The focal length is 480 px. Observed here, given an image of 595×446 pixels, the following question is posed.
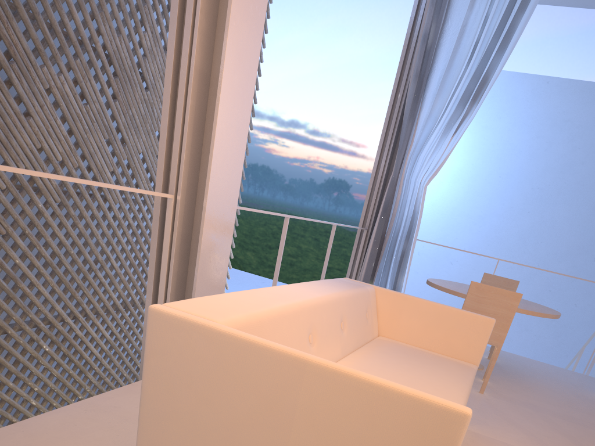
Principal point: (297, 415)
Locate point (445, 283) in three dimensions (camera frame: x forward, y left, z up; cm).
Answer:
(226, -70, 62)

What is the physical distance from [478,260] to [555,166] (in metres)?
1.70

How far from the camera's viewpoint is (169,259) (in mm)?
1282

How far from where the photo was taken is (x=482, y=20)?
7.77 feet

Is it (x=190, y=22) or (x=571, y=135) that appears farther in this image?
(x=571, y=135)

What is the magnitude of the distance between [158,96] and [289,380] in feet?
11.5

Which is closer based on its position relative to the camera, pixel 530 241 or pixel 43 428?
pixel 43 428

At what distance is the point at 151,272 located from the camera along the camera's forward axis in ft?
4.29

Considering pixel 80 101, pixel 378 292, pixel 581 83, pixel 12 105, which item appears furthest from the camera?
pixel 581 83

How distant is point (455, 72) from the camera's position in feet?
8.00

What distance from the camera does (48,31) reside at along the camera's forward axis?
2.35 metres

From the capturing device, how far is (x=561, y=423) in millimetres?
1808

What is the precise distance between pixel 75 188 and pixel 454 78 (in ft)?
7.28

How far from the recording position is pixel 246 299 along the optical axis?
2.94ft

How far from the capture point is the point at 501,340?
6.07ft

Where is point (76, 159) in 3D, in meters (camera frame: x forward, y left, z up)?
(2.76, 1.28, 1.48)

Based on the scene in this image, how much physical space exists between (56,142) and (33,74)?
315mm

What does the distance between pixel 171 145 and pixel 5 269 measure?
1.82m

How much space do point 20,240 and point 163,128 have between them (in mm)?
1827

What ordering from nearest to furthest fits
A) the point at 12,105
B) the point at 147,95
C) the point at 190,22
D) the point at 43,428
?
the point at 43,428, the point at 190,22, the point at 12,105, the point at 147,95

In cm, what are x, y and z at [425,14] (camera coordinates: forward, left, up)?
(223, -60, 187)

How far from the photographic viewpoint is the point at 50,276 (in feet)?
9.60

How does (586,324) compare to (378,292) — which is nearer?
(378,292)
